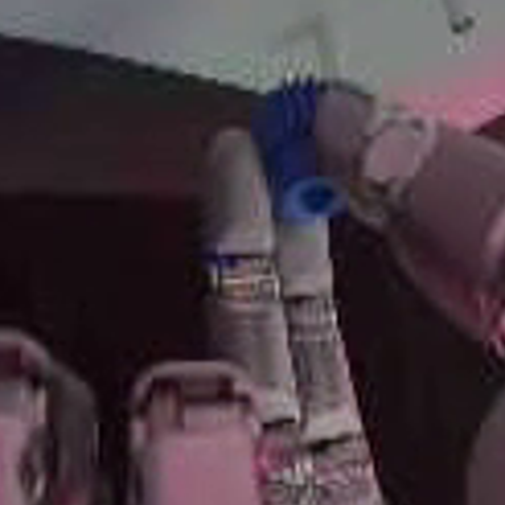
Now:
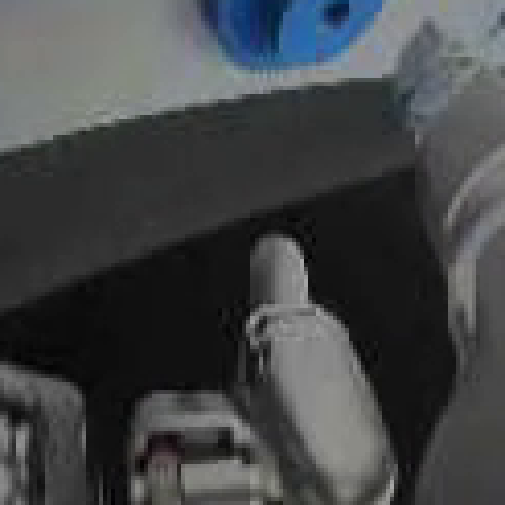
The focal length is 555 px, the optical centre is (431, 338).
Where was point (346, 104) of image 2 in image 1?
[33, 74]
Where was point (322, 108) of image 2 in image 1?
out of view
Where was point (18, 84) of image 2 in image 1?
out of view
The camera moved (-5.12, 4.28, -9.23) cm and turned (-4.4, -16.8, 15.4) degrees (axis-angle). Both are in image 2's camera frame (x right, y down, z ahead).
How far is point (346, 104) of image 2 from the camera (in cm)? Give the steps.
Match in image 1: (33, 74)
Lens distortion: too large to triangulate
Estimated depth ≈ 25.5 cm
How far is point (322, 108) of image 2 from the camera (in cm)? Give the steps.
Match in image 1: out of view, so can't triangulate
Estimated depth ≈ 24.3 cm
